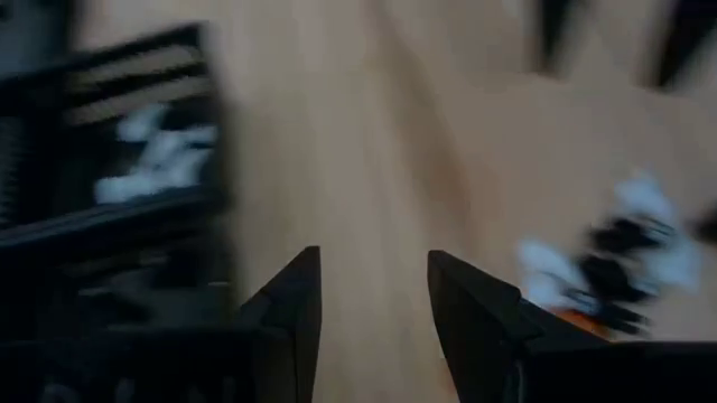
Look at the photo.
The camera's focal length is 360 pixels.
- How far away is the black basket @ [65, 102] from the hand's fingertips? In cm, please. Leave out the unit.
= 26.9
